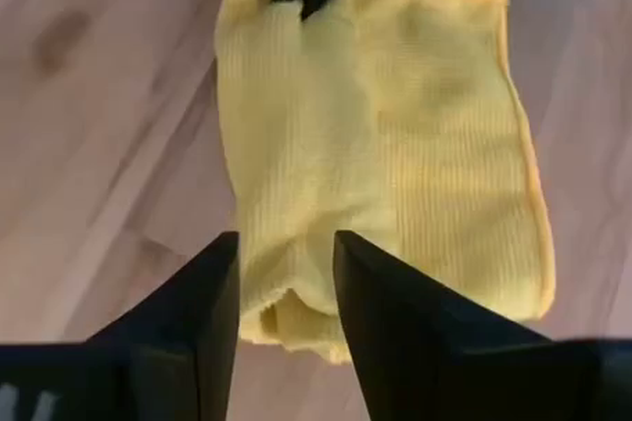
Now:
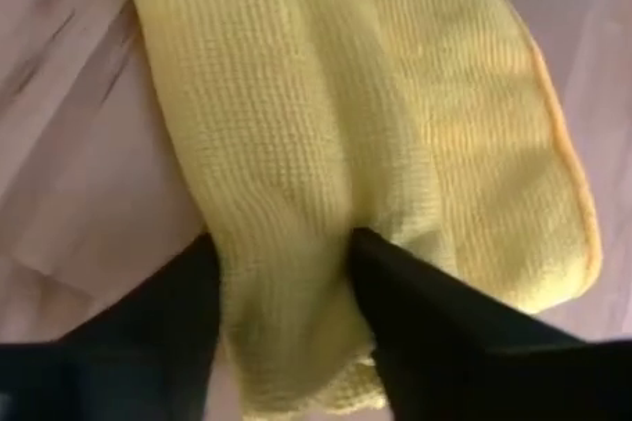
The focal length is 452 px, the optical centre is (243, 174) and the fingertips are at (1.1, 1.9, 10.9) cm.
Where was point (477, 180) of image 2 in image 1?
[456, 211]
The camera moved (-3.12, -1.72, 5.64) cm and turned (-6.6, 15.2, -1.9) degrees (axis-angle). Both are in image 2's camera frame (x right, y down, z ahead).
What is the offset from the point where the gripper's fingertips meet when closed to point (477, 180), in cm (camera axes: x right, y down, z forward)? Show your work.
In image 1: (456, 211)
Lens distortion: small
With the camera's turn undone = (456, 211) rotated by (6.6, -15.2, 1.9) degrees = (322, 162)
Disparity in x = 322 - 477 = -155 px
Pixels from centre = 322 - 243 = 79 px
Depth = (focal length * move right - pixels from centre * move ahead) / disparity = (452 * (-3.12) - 79 * 5.64) / (-155) = (-1410.24 - 445.56) / (-155) = -1855.8 / (-155) = 12.0 cm
Right of the camera = (x - centre x) * depth / focal length = (477 - 243) * 12.0 / 452 = 6.2 cm
Down from the camera = (y - centre y) * depth / focal length = (180 - 174) * 12.0 / 452 = 0.2 cm
From the fingertips = (right, down, depth) - fingertips = (6.2, 0.2, 12.0) - (1.1, 1.9, 10.9) = (5.1, -1.7, 1.1) cm
Between the fingers? no
